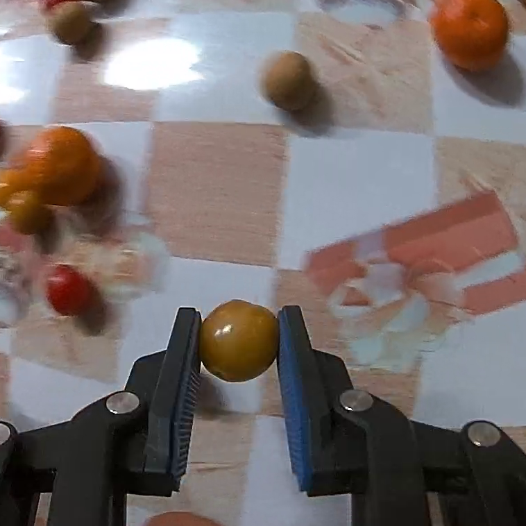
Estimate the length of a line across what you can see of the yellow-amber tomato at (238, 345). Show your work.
Actual size: about 2.3 cm
Opposite edges: (236, 382), (241, 300)
Apparent size = sqrt((241 - 236)^2 + (382 - 300)^2) = 82 px
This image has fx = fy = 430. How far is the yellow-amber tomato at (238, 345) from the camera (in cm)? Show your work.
Depth = focal length * actual size / apparent size = 430 * 2.3 / 82 = 12.1 cm
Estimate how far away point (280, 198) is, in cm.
18.3
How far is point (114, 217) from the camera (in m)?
0.198
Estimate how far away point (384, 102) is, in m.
0.182
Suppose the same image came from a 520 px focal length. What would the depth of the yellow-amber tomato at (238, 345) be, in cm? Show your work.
Depth = focal length * actual size / apparent size = 520 * 2.3 / 82 = 14.6 cm
